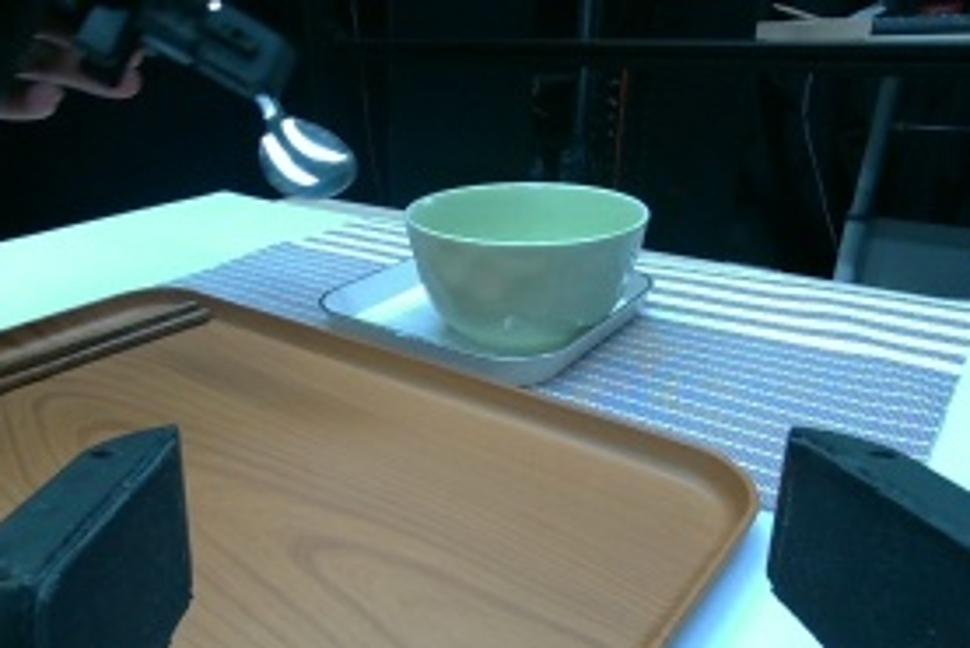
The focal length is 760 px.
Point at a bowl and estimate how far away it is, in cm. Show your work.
Position in the image: (527, 246)
Endpoints: (418, 267), (632, 267)
Size in the image = 632 - 418 = 214 px
Real size ≈ 10.0 cm
Depth = focal length × real size / size in the image = 760 × 10.0 / 214 = 35.5 cm
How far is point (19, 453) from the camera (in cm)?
31.2
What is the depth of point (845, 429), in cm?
31.0
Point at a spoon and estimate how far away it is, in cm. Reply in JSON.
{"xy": [309, 166], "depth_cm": 33.3}
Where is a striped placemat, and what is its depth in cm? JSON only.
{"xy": [754, 355], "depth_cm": 37.3}
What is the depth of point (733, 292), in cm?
45.2
